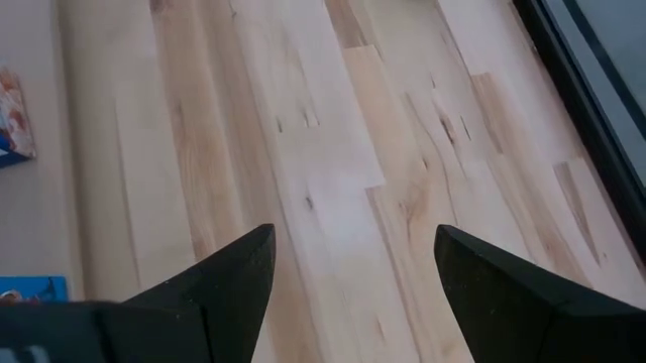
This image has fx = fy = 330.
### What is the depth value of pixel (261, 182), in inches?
I'd estimate 11.5 in.

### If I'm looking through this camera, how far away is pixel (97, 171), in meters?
Estimated at 0.275 m.

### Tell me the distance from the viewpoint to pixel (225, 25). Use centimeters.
33.2 cm from the camera.

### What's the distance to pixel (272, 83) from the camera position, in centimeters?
About 32.0 cm from the camera.

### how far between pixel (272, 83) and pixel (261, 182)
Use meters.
Close to 0.101 m.

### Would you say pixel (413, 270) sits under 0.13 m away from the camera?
nope

